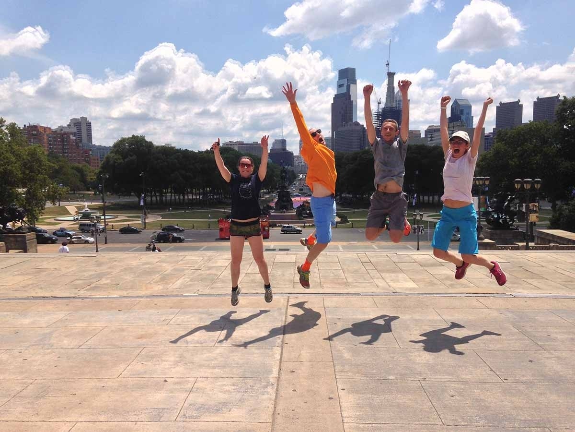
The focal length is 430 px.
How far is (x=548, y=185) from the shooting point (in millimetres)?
42906

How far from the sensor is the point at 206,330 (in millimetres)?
5438

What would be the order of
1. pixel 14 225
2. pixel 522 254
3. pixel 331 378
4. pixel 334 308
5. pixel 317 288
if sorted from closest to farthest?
pixel 331 378
pixel 334 308
pixel 317 288
pixel 522 254
pixel 14 225

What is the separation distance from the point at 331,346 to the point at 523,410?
1.98 metres

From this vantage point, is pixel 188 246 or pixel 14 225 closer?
pixel 14 225

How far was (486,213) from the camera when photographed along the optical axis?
40.3 metres

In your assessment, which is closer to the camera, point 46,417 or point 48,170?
point 46,417

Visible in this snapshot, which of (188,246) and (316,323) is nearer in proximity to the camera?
(316,323)

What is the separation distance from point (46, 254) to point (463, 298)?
418 inches

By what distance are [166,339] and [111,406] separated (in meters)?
1.53

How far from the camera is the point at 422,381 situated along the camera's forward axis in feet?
13.2

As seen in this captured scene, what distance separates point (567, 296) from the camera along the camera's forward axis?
6.87 metres

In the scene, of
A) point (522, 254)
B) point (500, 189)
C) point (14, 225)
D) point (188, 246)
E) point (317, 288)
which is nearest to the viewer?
point (317, 288)

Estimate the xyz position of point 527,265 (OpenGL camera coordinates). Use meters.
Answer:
(5.31, -1.09, -9.53)

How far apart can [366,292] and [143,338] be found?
12.0 feet

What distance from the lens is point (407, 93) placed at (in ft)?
19.1

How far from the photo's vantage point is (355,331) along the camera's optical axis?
5.35 meters

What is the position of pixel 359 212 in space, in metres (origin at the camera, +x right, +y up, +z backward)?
(11.33, 0.49, -67.69)

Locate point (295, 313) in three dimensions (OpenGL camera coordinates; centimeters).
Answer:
(12, -137, -607)

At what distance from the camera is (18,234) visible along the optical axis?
2288 cm

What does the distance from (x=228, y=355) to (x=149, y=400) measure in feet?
3.57

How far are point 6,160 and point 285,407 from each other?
34228mm

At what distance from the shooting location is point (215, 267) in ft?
31.7
